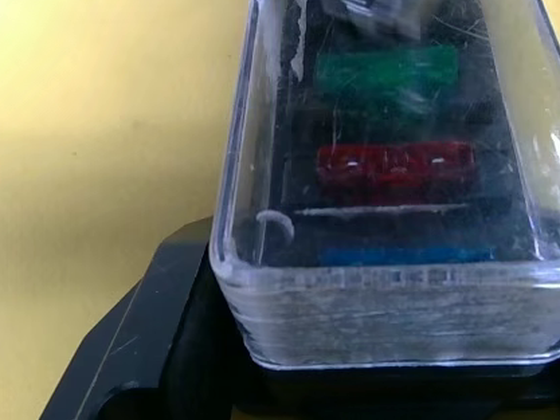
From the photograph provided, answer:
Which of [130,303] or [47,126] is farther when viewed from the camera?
[47,126]

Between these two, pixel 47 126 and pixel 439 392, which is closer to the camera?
pixel 439 392

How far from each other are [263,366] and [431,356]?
0.068ft

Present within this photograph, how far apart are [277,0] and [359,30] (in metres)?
0.013

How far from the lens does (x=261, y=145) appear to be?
6.6cm

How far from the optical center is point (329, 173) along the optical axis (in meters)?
0.063

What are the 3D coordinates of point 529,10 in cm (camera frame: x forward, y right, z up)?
(7.0, 3.5, 2.8)

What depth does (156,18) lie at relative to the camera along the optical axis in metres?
0.137

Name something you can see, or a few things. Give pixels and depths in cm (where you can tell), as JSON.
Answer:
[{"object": "green fuse", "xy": [386, 70], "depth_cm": 7.0}, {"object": "clear cover", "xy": [422, 265]}, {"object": "red fuse", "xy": [394, 160], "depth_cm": 6.3}]

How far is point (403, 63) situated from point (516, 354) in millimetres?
40

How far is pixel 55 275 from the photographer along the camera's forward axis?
0.104 meters

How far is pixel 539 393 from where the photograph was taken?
0.228 ft

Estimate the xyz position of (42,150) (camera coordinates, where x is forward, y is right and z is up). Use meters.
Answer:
(0.121, -0.051, 0.013)

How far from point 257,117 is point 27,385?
0.061m

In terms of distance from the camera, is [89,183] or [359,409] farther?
[89,183]

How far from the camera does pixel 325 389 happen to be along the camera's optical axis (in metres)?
0.070

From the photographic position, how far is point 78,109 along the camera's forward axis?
126 millimetres

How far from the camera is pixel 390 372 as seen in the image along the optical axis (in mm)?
66
